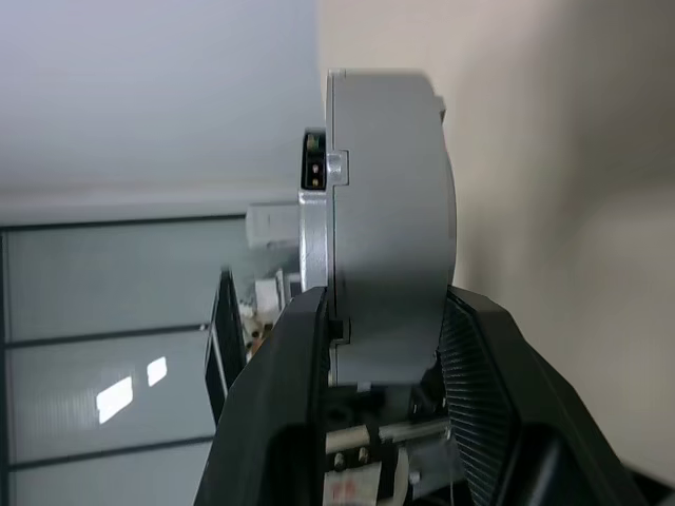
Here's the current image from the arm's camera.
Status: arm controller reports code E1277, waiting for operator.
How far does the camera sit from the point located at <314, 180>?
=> In this image, the depth of the point located at <314, 180> is roughly 103 millimeters.
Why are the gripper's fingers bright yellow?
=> They aren't yellow; the gripper's fingers are black.
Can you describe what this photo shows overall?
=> Two black gripper fingers reach up from the bottom of the view, on either side of a smooth grey casing with a curved right side. To the left are pale panels divided by dark lines, with a dark screen-like object and some blurry clutter in front of them. The right side is a plain beige surface with soft shadows.
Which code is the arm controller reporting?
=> The arm controller is reporting code E1277.
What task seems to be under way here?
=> Gripping or handling a grey casing
